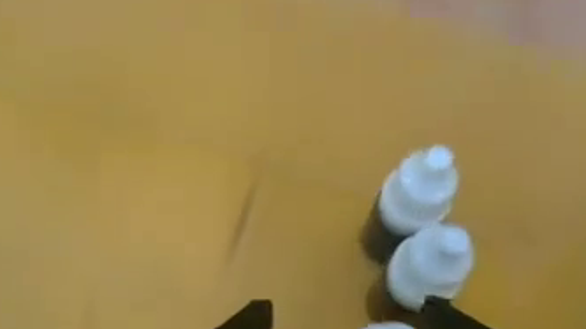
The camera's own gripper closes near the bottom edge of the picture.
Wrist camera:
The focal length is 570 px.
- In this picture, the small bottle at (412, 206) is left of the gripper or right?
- Right
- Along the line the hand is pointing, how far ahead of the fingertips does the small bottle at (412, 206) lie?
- About 4.2 centimeters
